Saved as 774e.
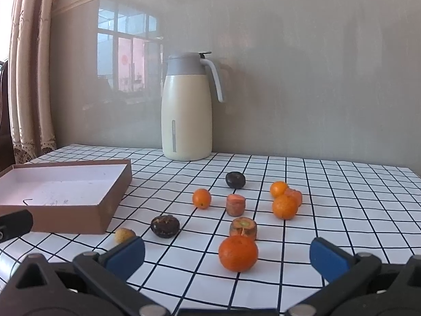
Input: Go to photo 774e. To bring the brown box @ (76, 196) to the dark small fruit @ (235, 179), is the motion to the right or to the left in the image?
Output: Right
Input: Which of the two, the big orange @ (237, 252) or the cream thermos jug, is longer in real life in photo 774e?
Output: The cream thermos jug
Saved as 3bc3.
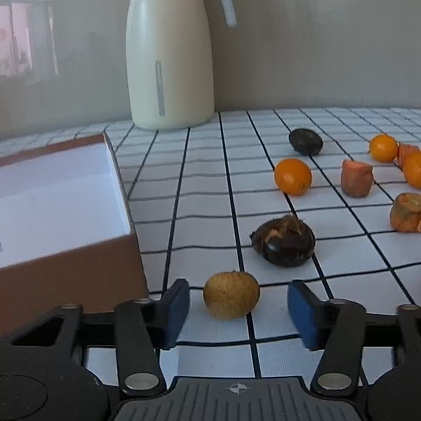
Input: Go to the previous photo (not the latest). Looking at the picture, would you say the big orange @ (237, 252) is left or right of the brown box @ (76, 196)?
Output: Right
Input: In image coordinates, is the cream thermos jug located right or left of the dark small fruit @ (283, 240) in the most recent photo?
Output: Left
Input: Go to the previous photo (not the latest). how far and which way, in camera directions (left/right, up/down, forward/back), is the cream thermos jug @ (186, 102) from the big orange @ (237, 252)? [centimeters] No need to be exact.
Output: 11cm left, 26cm up, 33cm forward
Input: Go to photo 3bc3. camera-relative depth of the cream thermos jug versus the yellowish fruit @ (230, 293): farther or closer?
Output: Farther
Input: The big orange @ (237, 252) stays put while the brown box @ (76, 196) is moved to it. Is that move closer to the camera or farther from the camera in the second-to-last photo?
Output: Closer
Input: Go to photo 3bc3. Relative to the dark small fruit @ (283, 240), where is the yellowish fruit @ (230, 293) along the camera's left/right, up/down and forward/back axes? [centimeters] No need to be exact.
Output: 3cm left, 2cm down, 4cm back
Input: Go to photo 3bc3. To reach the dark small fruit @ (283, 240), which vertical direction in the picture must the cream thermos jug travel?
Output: Down
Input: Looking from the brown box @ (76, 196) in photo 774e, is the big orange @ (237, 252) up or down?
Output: Down
